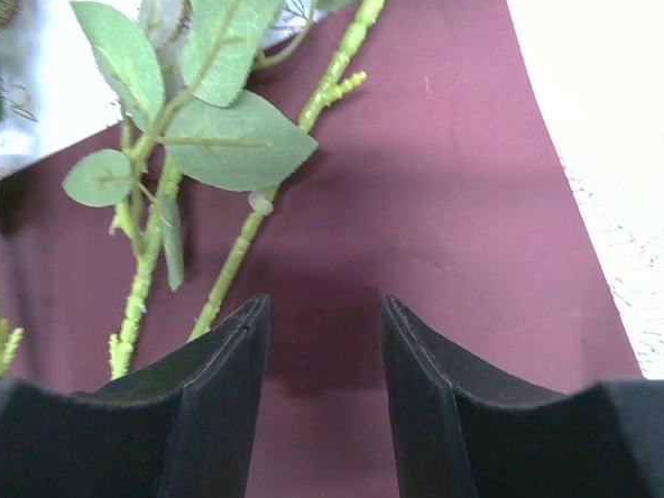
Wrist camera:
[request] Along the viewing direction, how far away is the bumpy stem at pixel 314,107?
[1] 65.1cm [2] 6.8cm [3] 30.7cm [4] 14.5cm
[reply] 4
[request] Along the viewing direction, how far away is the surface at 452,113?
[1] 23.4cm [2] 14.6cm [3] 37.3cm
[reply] 2
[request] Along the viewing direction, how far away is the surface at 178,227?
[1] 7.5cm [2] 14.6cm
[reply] 2
